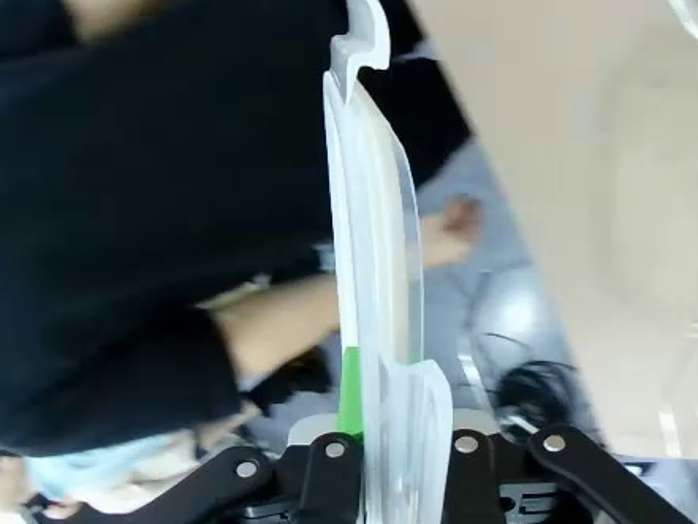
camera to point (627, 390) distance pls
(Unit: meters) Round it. Close to 0.53 m.
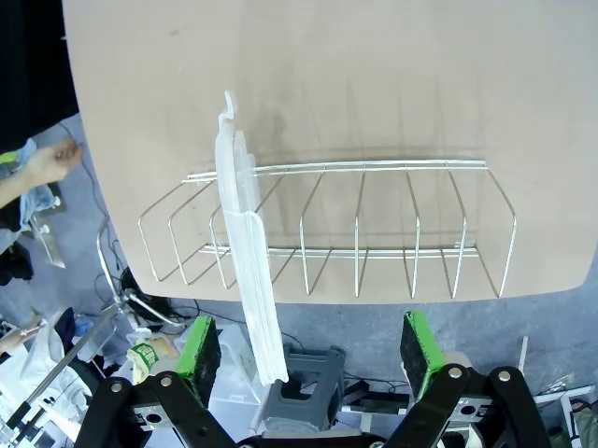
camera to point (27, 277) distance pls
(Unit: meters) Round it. Close to 2.00 m.
